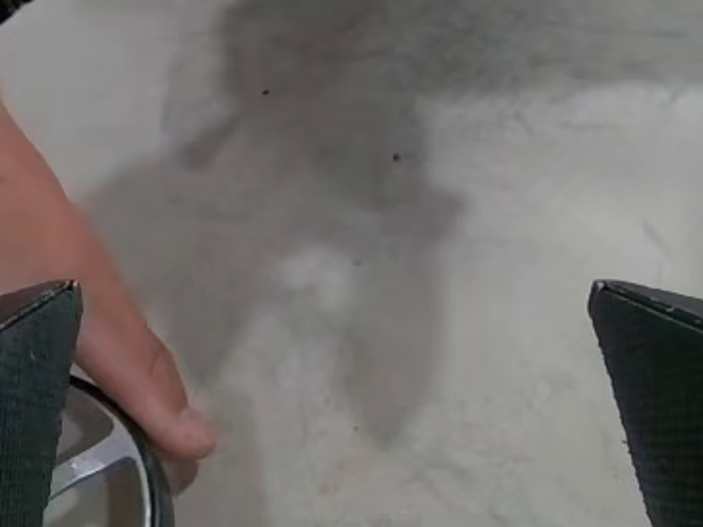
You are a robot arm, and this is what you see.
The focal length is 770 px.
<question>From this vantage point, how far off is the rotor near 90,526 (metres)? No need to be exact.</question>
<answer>Approximately 0.20 metres.</answer>
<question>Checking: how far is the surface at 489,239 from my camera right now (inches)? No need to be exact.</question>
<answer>Its depth is about 9 inches.</answer>
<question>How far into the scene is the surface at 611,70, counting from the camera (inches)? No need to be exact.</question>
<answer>Close to 11 inches.</answer>
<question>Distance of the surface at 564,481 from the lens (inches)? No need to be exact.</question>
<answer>8 inches.</answer>
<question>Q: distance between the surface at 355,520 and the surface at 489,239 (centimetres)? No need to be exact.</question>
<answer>It comes to 9 centimetres.</answer>
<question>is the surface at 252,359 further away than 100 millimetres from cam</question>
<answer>yep</answer>
